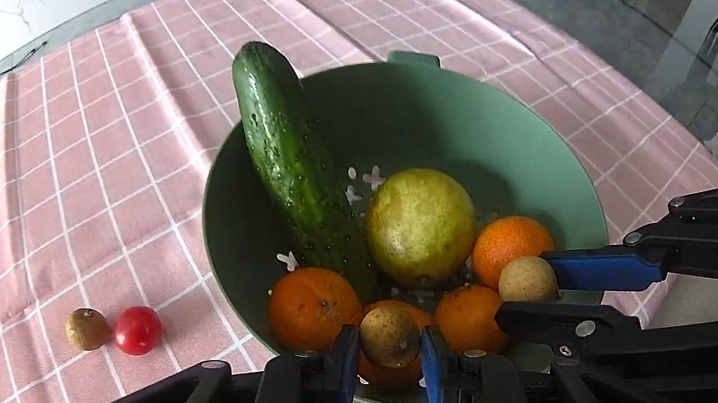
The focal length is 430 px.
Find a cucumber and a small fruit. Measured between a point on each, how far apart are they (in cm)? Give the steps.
Cucumber: pixel (288, 153), depth: about 18.8 cm
Small fruit: pixel (311, 303), depth: about 17.7 cm
Gap across the image: about 6.7 cm
Depth gap = 18.8 - 17.7 = 1.1 cm
Straight-line distance = sqrt(gap across the image^2 + depth gap^2) = sqrt(6.7^2 + 1.1^2) = 6.8 cm
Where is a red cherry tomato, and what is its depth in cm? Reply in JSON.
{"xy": [139, 329], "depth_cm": 19.5}
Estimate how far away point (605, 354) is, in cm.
11.0
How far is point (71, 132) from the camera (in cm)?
28.7
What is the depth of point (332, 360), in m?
0.12
